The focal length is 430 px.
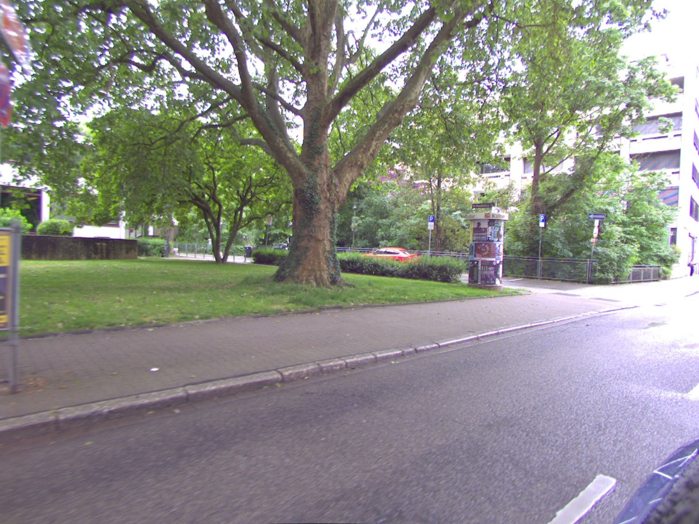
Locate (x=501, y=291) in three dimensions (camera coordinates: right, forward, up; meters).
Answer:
(5.33, 15.76, -1.00)

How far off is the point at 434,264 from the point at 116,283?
14.2m

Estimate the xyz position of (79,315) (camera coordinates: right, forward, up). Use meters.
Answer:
(-4.43, 6.82, -0.84)

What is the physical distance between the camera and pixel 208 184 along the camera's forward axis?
27940 mm

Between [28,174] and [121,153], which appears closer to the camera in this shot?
[28,174]

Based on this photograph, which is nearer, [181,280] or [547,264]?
[181,280]

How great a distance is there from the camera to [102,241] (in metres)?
24.2

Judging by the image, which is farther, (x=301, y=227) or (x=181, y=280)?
(x=181, y=280)

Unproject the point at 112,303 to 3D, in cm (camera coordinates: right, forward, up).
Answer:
(-461, 812, -77)

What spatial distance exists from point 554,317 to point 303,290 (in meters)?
6.14

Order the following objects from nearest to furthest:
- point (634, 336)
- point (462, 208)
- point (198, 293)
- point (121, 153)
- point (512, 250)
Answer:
point (634, 336)
point (198, 293)
point (121, 153)
point (512, 250)
point (462, 208)

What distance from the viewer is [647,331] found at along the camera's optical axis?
376 inches

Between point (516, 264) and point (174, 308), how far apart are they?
21748 mm

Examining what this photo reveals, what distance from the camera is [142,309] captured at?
7.69 m

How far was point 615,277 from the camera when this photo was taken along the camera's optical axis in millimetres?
22885

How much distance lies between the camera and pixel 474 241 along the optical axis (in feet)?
54.3

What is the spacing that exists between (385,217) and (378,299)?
80.0 ft

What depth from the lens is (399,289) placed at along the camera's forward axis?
42.1 ft

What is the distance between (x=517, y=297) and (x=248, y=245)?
4177cm

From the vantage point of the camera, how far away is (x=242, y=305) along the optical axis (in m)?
8.83

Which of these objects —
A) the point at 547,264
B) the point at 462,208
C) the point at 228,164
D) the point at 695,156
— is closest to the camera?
the point at 228,164

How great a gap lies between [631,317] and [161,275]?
46.4ft

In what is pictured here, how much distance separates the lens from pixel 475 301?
511 inches
